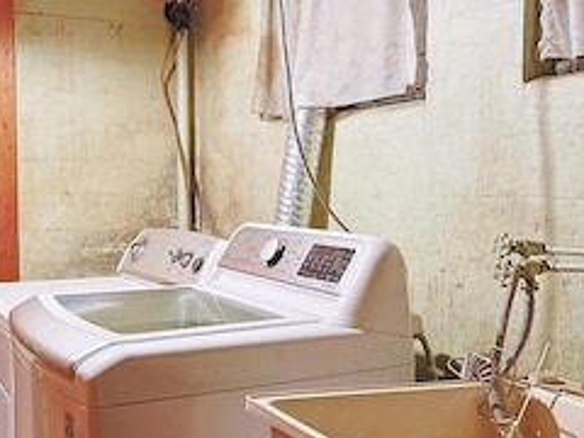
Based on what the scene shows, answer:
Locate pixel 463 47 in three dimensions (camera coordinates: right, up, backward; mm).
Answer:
(400, 409, -1755)

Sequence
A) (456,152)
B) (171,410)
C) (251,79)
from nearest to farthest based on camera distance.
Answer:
(171,410), (456,152), (251,79)

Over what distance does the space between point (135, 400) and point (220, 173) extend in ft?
5.93

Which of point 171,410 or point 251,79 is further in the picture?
point 251,79

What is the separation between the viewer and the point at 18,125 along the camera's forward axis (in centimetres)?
286

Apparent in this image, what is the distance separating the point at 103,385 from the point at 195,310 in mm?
591

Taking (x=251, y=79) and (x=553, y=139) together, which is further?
(x=251, y=79)

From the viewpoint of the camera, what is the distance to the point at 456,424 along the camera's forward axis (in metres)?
1.32

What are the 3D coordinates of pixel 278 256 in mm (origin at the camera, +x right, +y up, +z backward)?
(-40, -95, -1799)

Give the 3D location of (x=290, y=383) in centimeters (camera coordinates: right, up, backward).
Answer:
(-1, -32, -140)

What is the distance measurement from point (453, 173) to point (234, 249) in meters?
0.61

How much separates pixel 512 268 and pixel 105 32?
87.7 inches

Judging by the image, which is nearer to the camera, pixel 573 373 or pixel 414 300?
pixel 573 373

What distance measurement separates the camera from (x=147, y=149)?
313cm

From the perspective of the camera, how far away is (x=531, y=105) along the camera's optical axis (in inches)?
63.0

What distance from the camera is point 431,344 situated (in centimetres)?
186

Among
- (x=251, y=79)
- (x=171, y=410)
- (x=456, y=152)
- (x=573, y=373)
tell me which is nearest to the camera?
(x=171, y=410)

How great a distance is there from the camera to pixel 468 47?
174cm

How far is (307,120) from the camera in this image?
2256 mm

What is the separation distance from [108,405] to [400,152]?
3.66 feet

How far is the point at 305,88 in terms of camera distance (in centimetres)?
225

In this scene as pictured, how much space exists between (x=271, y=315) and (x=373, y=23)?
0.89 meters

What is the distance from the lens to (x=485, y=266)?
1.72m
